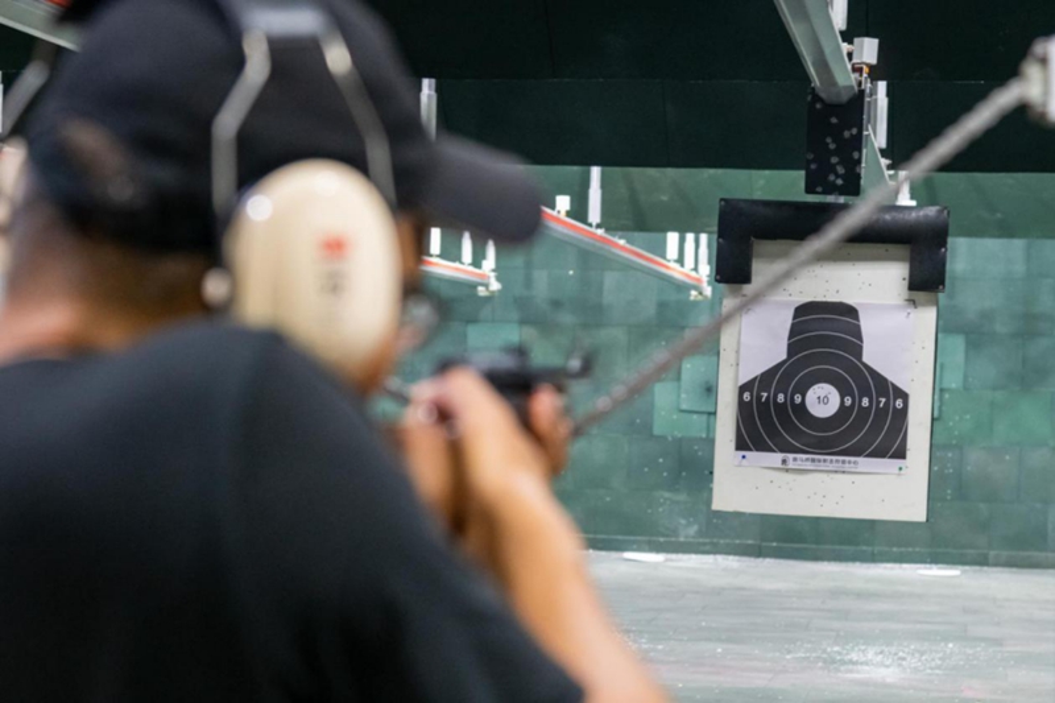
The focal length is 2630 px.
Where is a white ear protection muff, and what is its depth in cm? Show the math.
Pixel: (319, 264)
Edge pixels: (280, 169), (367, 383)
Apparent size = sqrt((367 - 280)**2 + (383 - 169)**2) = 231 px
Physical size ~ 11.0 cm
Distance from the camera = focal length * physical size / apparent size = 2630 * 11.0 / 231 = 125.2 cm
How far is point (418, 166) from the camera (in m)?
1.291
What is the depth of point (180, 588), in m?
1.222
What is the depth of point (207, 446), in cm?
121.9
